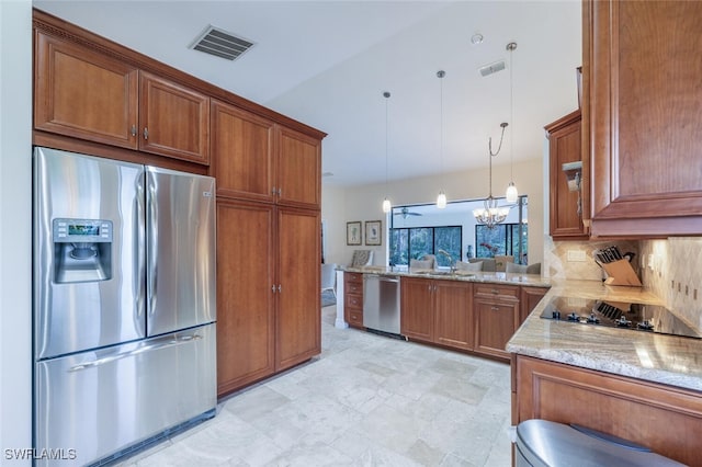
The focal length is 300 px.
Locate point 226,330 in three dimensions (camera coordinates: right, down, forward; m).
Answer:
(-0.99, 0.77, 2.37)

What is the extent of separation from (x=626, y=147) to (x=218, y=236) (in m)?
2.36

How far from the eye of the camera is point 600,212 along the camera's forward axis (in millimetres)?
917

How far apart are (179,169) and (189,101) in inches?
19.3

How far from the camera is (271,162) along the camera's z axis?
2.70 m

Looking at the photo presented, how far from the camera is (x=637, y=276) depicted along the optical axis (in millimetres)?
2717

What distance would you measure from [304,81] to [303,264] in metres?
2.32

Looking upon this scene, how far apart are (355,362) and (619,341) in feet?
8.01

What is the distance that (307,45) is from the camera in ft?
9.22

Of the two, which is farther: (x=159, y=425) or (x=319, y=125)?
(x=319, y=125)

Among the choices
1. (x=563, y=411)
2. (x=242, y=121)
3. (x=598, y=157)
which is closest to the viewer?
(x=598, y=157)

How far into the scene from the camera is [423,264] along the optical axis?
5.61 m

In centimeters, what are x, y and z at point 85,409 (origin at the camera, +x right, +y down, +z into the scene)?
(-145, 96, 162)

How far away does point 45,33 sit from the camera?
5.02 ft

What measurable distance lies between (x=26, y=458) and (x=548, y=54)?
4968mm

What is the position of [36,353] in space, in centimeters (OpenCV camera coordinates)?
(-158, 60, 149)

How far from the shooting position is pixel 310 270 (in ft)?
10.2

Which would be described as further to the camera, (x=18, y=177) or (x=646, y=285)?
(x=646, y=285)

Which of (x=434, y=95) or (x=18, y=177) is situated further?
(x=434, y=95)

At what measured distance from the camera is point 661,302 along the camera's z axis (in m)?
2.00

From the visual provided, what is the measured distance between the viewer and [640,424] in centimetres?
100

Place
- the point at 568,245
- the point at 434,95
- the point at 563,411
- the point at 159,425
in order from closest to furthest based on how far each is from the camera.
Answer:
the point at 563,411 < the point at 159,425 < the point at 568,245 < the point at 434,95

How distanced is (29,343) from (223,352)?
1126 mm
